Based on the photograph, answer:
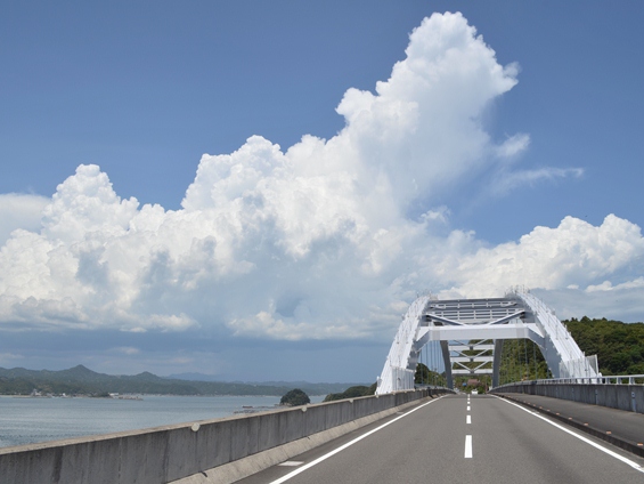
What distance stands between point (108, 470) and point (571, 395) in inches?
1266

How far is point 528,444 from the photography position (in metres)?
14.0

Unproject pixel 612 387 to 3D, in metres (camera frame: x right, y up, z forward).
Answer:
(11.31, -5.67, 24.93)

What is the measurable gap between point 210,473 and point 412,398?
33.1m

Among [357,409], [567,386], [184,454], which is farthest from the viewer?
[567,386]

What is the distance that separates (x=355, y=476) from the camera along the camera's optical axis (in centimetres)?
966

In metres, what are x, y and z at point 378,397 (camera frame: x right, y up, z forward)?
(2.21, -6.04, 24.69)

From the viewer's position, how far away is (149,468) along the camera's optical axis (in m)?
7.17

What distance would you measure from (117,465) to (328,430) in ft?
32.0

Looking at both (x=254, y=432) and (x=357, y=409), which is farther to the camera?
(x=357, y=409)

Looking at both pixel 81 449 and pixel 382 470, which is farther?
pixel 382 470

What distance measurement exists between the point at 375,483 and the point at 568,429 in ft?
35.9

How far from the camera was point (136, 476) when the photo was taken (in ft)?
22.6

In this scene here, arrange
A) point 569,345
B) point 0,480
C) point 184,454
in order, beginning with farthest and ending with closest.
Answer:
point 569,345, point 184,454, point 0,480

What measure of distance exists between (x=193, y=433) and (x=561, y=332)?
65860mm

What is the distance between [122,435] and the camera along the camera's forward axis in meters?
6.73

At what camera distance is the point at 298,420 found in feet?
43.5

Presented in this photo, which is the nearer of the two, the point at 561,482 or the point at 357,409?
the point at 561,482

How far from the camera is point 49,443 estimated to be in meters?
5.72

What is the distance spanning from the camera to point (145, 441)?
7.12 m

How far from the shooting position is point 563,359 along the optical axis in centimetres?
6221

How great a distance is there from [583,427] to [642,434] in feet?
9.94

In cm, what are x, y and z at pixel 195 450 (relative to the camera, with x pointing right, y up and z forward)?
(-166, -273, 831)
